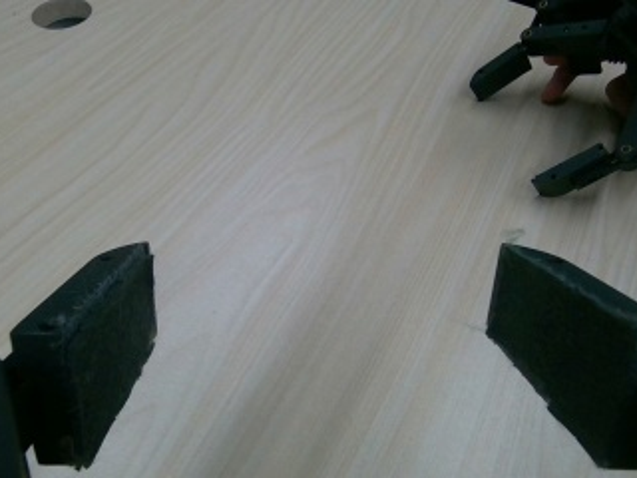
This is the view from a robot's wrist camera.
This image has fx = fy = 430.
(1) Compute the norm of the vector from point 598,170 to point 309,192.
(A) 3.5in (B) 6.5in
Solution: B
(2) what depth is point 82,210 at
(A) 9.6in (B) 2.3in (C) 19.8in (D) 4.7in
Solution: A
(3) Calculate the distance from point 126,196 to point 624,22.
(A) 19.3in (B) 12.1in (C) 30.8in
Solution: B
